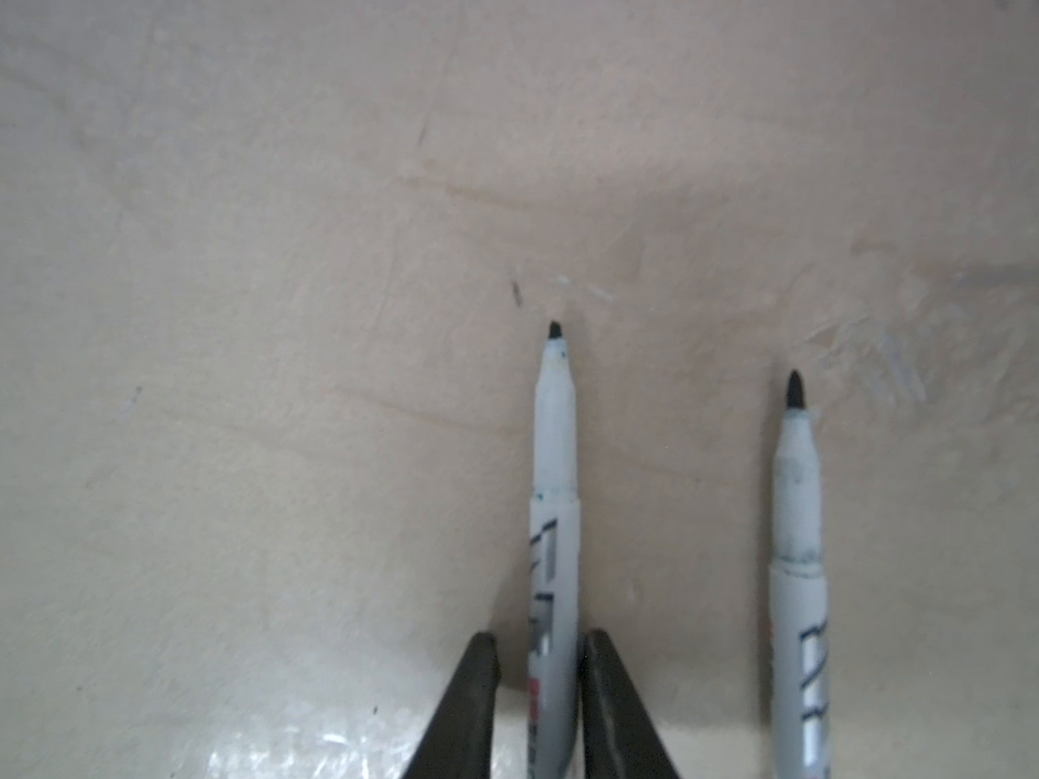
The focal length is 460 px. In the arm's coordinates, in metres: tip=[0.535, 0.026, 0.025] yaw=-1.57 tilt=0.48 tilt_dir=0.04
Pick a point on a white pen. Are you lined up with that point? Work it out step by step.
White pen: pixel (799, 588)
Spot straight below the gripper: (541, 667)
Gap right in the picture ≈ 0.050 m
Gap up in the picture ≈ 0.018 m
Picture right, in the arm's axes = (cos(yaw), sin(yaw)) = (cos(-1.57), sin(-1.57)) = (0.001, -1.000)
Picture up, in the arm's axes = (-sin(yaw), cos(yaw)) = (1.000, 0.001)
Move = gap right × picture right + gap up × picture up = 0.050 × (0.001, -1.000) + 0.018 × (1.000, 0.001) = (0.018, -0.050) m
Goal = tip + move = (0.535, 0.026) + (0.018, -0.050) = (0.553, -0.024) m
Length of the move = √(0.018² + (-0.050)²) = 0.053 m
Lined up (within 0.02 m)? 0.053 ≥ 0.02, so no
